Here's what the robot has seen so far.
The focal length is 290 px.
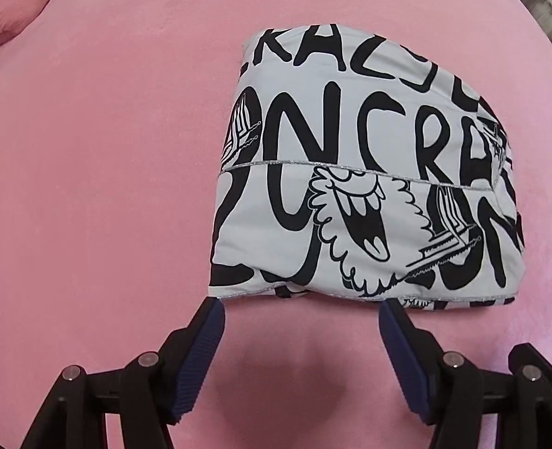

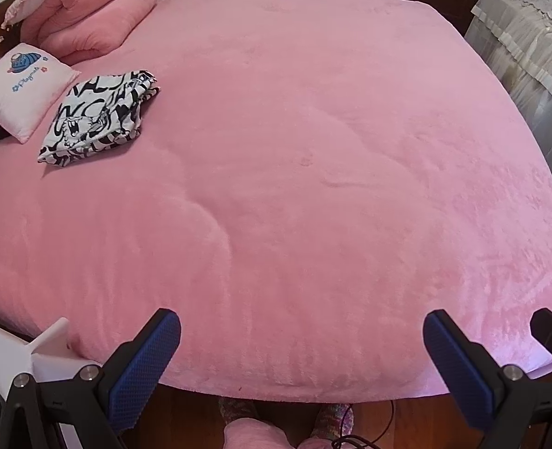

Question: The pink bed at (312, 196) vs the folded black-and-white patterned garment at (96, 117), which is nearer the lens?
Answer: the pink bed

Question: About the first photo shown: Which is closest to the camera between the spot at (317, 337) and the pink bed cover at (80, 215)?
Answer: the spot at (317, 337)

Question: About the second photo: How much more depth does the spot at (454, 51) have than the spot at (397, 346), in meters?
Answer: 0.551 m

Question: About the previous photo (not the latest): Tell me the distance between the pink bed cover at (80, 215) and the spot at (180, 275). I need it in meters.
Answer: 0.159 m

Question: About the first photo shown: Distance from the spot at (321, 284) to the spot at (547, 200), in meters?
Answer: 0.376 m

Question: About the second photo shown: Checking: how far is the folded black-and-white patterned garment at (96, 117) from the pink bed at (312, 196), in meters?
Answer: 0.630 m

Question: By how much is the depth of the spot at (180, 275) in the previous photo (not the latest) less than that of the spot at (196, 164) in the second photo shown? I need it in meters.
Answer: 0.334 m

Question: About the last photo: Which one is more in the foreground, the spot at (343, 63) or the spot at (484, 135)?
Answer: the spot at (484, 135)

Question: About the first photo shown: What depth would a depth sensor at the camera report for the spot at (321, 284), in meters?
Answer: 0.241 m

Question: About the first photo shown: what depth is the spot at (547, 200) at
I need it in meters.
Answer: 0.283 m

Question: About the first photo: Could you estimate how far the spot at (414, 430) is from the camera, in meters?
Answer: 0.220 m

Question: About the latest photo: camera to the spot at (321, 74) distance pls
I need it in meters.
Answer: 0.785 m

